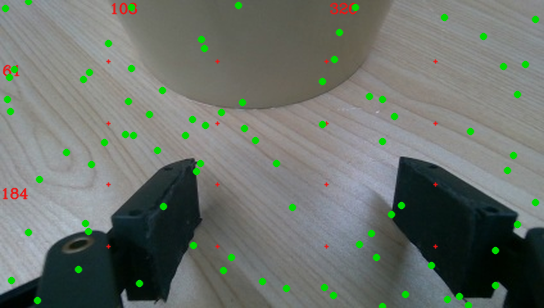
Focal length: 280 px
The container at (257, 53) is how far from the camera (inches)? 3.9
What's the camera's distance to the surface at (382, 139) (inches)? 4.7
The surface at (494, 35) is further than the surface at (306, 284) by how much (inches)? 2.4
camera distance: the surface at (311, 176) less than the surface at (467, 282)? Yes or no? no
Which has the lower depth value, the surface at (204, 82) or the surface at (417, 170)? surface at (417, 170)
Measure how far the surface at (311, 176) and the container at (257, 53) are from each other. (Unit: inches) 2.0
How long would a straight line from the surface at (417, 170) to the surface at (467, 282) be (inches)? 1.2
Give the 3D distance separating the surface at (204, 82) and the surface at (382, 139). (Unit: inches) 3.1
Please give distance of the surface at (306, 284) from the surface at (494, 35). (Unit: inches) 6.6
